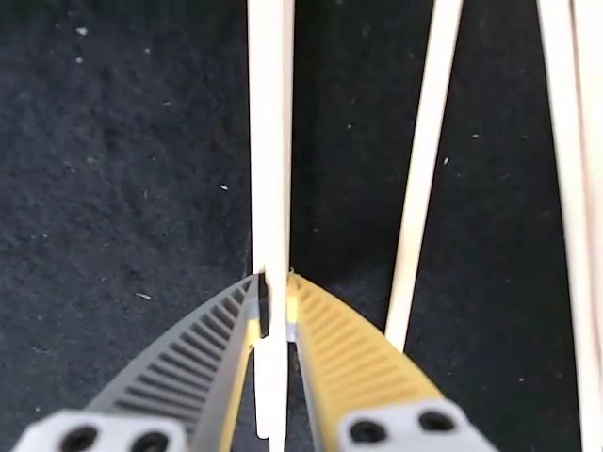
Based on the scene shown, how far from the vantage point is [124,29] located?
10.9 cm

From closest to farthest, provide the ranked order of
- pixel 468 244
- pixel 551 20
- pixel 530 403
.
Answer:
1. pixel 551 20
2. pixel 468 244
3. pixel 530 403

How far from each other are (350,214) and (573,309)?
0.08 metres

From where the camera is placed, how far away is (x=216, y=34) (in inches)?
4.33

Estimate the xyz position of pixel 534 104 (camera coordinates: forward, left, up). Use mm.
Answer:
(113, -64, 30)

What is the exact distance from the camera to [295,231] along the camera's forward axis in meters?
0.13

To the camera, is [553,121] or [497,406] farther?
[497,406]

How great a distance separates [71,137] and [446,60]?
103 mm

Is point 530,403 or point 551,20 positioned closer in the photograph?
point 551,20

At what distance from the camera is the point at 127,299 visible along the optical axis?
0.464ft

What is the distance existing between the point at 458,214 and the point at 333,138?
43mm

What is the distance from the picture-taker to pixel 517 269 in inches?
5.17

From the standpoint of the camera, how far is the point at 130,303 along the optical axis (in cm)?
14.2

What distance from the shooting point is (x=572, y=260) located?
0.13 meters

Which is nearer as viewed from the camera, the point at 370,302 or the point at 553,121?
the point at 553,121

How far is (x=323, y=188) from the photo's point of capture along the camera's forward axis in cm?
12.4

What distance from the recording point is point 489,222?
0.413ft

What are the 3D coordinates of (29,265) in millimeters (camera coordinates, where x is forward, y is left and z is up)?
(137, 84, -14)

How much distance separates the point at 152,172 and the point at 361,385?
81 millimetres

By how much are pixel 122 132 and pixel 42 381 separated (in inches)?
3.98

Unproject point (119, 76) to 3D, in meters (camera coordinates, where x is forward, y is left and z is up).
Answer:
(0.114, 0.046, 0.038)

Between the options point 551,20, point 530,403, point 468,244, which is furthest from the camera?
point 530,403
